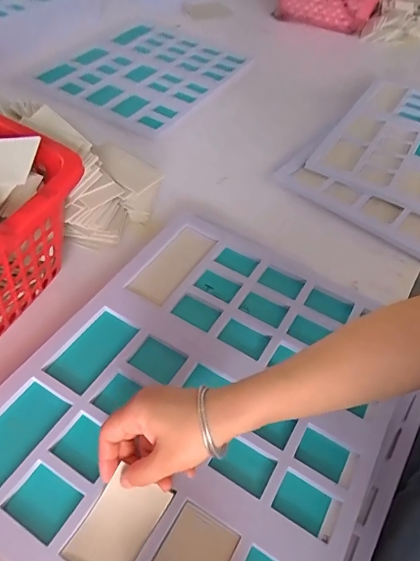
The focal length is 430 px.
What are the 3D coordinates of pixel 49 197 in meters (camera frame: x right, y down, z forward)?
(-0.159, -0.083, 0.428)

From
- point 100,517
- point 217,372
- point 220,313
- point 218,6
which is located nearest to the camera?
point 100,517

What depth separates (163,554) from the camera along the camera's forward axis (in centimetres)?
35.9

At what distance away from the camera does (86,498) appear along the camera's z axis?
0.372 metres

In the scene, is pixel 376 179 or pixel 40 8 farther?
pixel 40 8

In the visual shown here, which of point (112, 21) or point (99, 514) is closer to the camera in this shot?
point (99, 514)

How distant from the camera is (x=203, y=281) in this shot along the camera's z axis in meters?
0.550

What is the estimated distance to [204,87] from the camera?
0.938 m

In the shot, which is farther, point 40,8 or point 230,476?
point 40,8

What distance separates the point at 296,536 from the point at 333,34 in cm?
117.8

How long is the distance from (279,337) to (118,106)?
2.115 ft

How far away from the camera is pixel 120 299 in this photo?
50.2cm

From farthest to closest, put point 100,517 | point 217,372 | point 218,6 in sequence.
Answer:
point 218,6
point 217,372
point 100,517

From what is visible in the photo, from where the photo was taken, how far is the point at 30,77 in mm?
892

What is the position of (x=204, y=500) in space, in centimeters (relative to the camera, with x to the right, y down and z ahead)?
(-0.5, 19.5, 38.1)

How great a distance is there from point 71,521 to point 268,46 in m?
1.260

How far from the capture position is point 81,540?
1.156ft

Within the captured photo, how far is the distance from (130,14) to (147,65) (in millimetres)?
467

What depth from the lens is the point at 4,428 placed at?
0.419m

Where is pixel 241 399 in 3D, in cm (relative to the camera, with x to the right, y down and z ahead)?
(2.5, 9.4, 34.1)

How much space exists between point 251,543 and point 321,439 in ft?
0.395

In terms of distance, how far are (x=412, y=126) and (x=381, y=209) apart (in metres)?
0.268

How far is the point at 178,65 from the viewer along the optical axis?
39.02 inches
